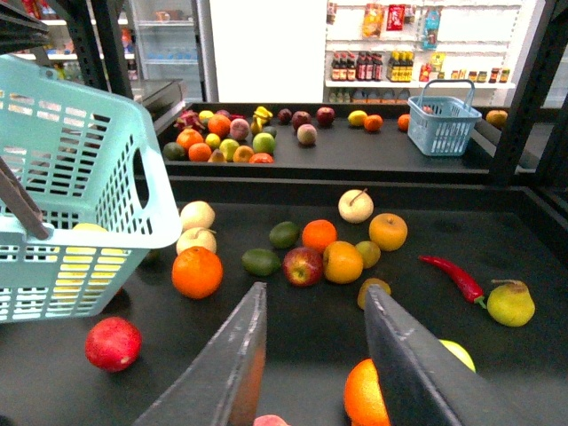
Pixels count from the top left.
### How far away does point (186, 238) sit from the point where this was shot? [millimeters] Roughly is fine.
750mm

### How far away does point (240, 369) sit from the point where this was shot? [millimeters] Roughly is fine.
68mm

### How far away does point (100, 327) sit from the point where this was shot? [millimeters] Roughly is fine.
537mm

### How far away does point (58, 128) sit from the point where this was shot? [millimeters] Roughly is fine.
477mm

### How far away does point (488, 157) sit from the point where this was shot? [millimeters] Roughly is fine.
1176mm

### How far away does point (43, 138) sit from the point where this was shot? [millimeters] Roughly is fine.
478mm

### Please tell me the depth of point (283, 209) as seen from the camera. [millimeters] Roughly is fine.
972mm

### Estimate how far point (100, 327) lies from point (283, 209) in the physical scene. [millimeters] Roughly is fine.
551mm

